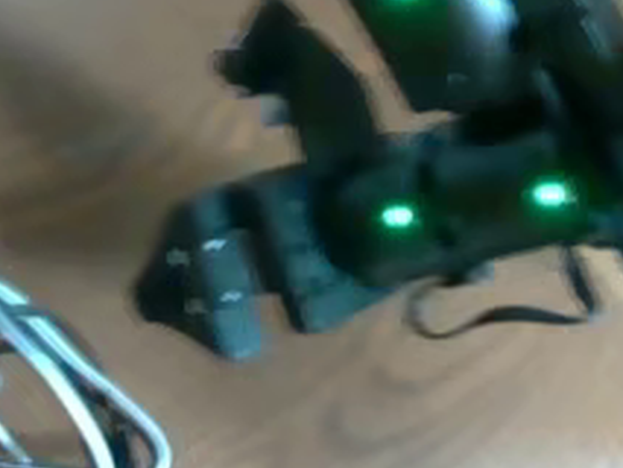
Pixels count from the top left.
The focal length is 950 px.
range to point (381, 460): 0.635 m
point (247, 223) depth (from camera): 0.382 m
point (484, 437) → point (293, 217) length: 0.399 m
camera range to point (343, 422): 0.629 m
